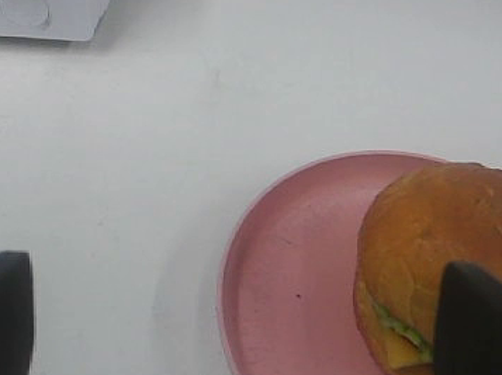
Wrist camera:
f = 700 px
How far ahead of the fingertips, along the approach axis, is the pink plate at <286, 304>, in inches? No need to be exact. 9 inches
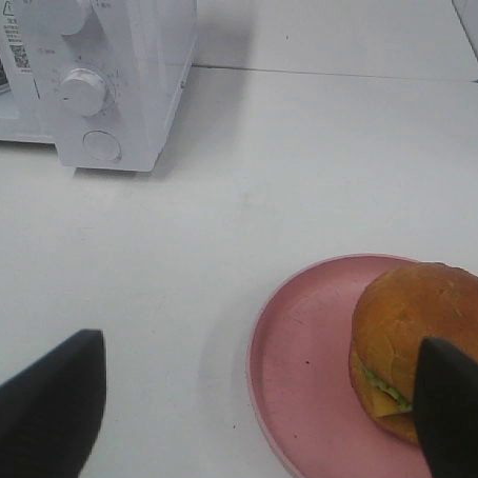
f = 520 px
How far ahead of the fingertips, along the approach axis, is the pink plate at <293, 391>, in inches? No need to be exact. 8 inches
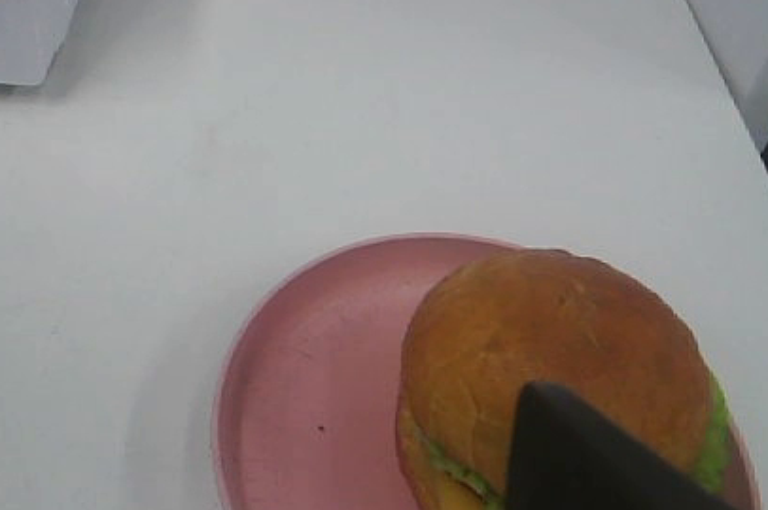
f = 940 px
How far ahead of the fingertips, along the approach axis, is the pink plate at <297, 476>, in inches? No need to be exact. 8 inches
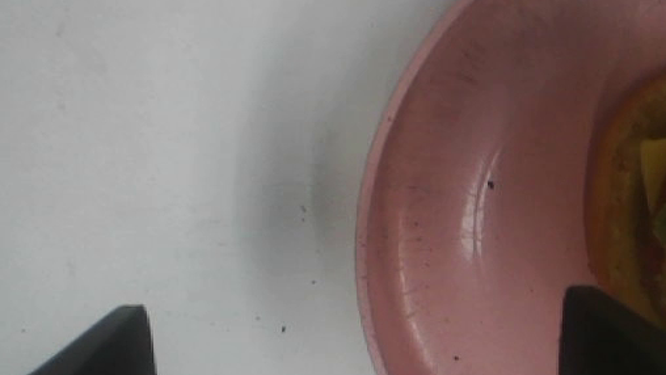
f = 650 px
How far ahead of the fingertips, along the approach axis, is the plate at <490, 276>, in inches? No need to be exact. 3 inches
